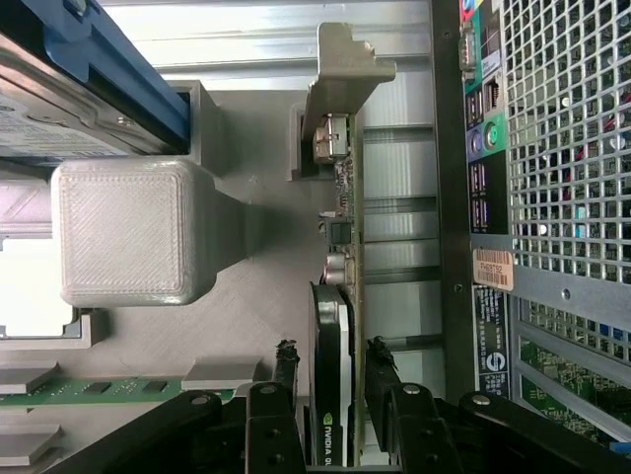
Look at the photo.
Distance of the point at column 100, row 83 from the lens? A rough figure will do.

10 cm

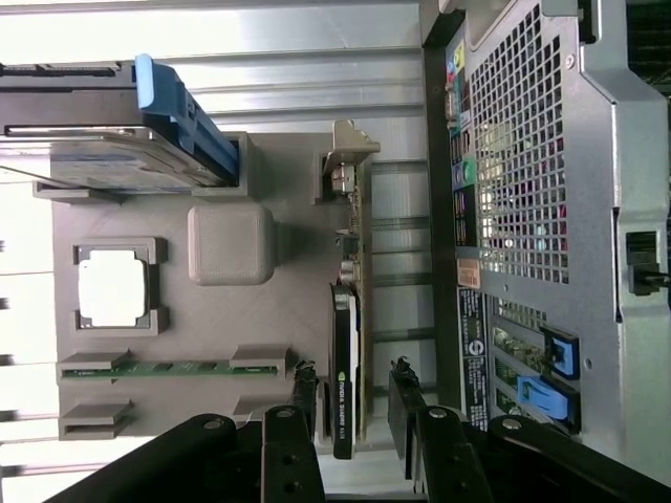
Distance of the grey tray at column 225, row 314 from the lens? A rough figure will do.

29 cm

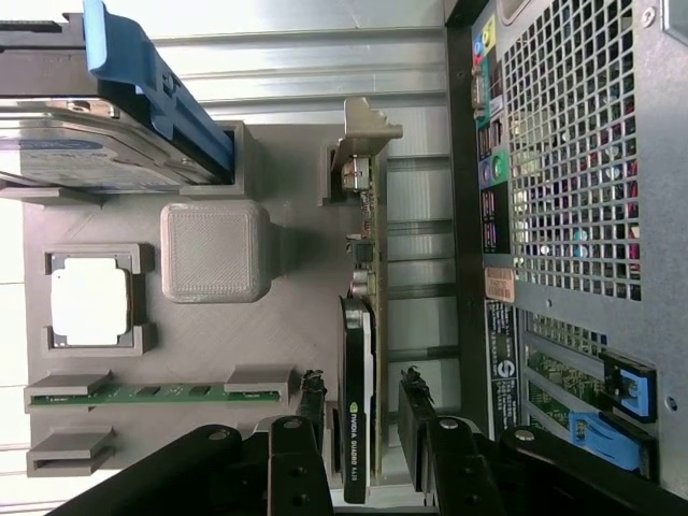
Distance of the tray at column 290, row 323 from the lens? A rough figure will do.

26 cm

